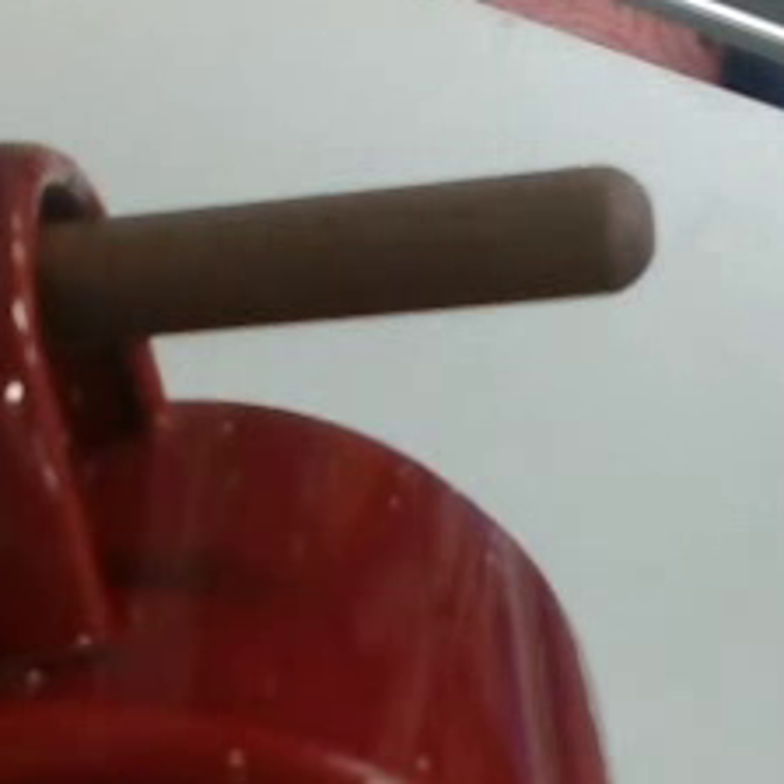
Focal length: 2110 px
### what depth is the horizontal peg at [344, 250] at
Give it in m.
0.154 metres

### What length does the horizontal peg at [344, 250] have? Give it in m.
0.046 metres

